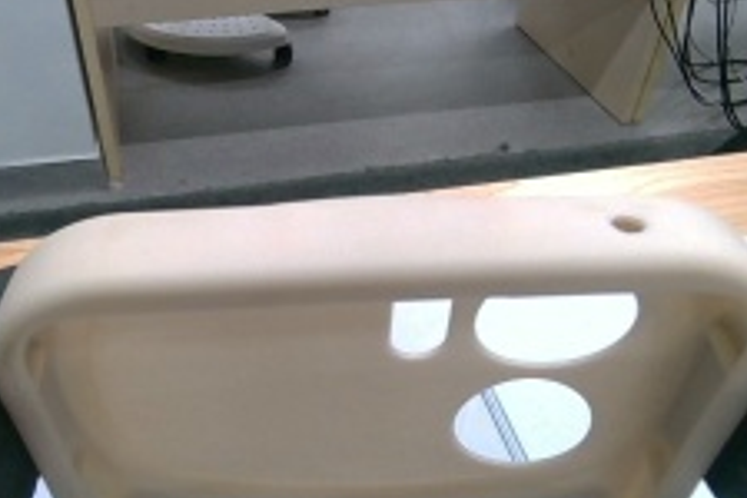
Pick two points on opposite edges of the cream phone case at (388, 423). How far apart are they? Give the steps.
Actual size ≈ 7.6 cm
Edges: (14, 423), (735, 423)
Size in the image = 735 − 14 = 721 px
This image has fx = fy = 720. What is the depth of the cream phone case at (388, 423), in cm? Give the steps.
Distance = focal length × actual size / size in the image = 720 × 7.6 / 721 = 7.6 cm
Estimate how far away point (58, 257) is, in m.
0.07
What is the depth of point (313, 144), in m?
1.58
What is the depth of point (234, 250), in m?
0.07
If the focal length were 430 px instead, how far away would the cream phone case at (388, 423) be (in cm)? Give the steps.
Distance = focal length × actual size / size in the image = 430 × 7.6 / 721 = 4.5 cm
